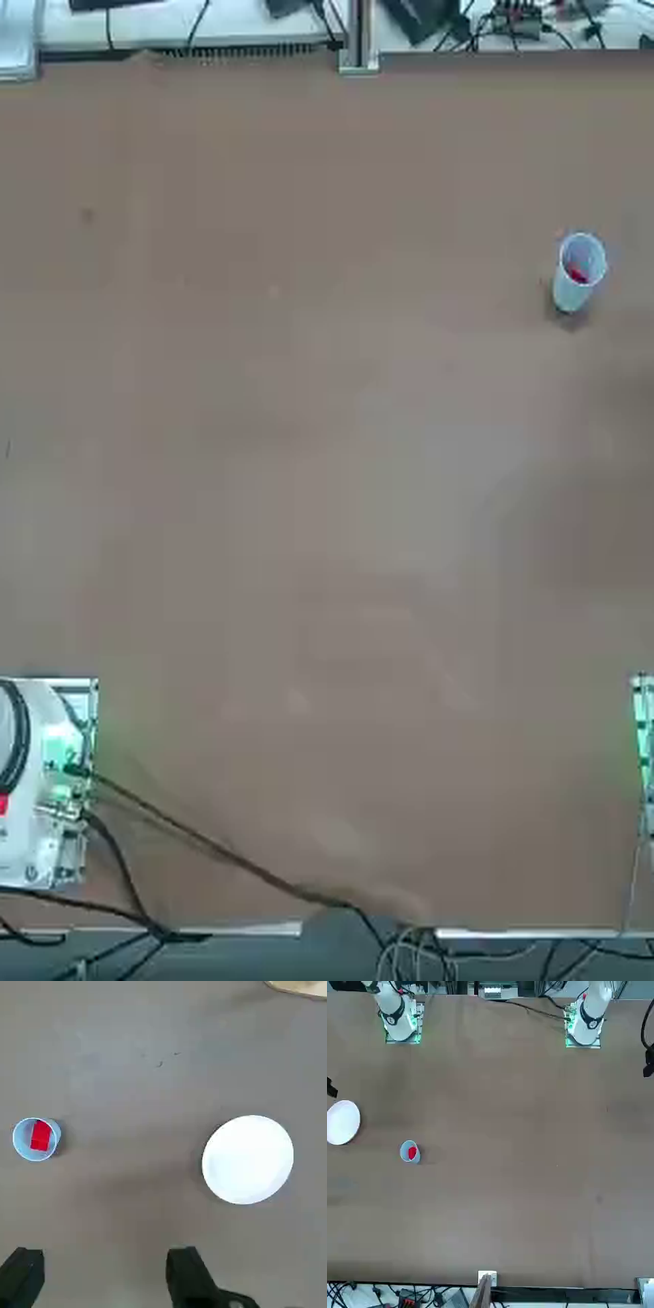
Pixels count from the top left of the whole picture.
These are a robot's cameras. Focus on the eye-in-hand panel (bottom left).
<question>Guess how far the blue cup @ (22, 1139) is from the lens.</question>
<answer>About 52.4cm.</answer>
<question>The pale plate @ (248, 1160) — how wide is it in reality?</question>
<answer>About 18.4cm.</answer>
